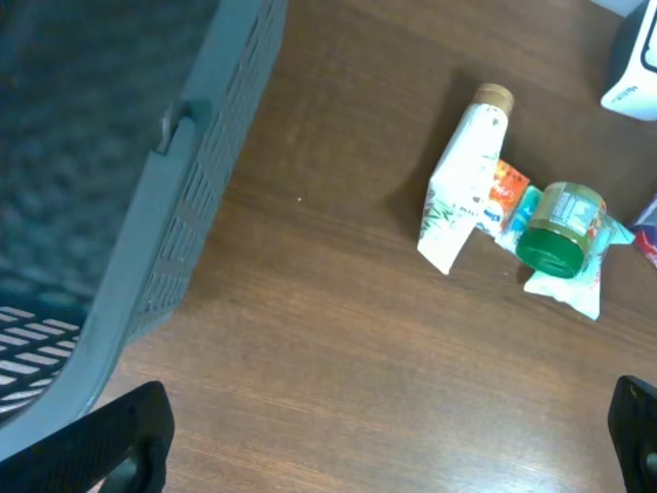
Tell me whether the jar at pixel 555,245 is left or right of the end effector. Going by the photo, right.
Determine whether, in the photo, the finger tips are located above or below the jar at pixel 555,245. The finger tips appear below the jar at pixel 555,245 in the photo.
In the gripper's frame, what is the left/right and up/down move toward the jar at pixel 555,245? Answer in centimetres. Move the gripper 15.7cm to the right and 11.8cm down.
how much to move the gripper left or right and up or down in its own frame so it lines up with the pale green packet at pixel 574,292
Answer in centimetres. You'd move 19.5cm to the right and 18.4cm down.
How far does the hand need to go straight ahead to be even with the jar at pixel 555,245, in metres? Roughly 0.321m ahead of the tips.
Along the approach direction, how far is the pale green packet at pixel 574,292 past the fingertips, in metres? 0.341m from the fingertips.
